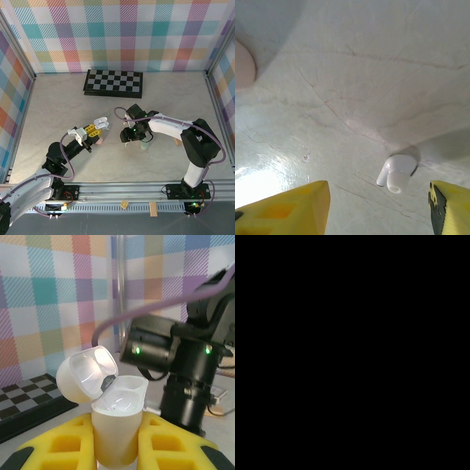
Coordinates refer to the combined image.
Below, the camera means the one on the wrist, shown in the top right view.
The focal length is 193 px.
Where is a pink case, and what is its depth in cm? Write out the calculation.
Location: (235, 63)
Edge pixels: (238, 42), (238, 91)
Apparent span = 91 - 42 = 49 px
Real span ≈ 3.7 cm
Depth = focal length * real span / apparent span = 193 * 3.7 / 49 = 14.6 cm
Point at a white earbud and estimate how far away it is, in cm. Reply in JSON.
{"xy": [396, 175], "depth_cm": 11.0}
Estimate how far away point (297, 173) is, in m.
0.165
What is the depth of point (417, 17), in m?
0.096
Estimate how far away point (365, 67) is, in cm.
11.5
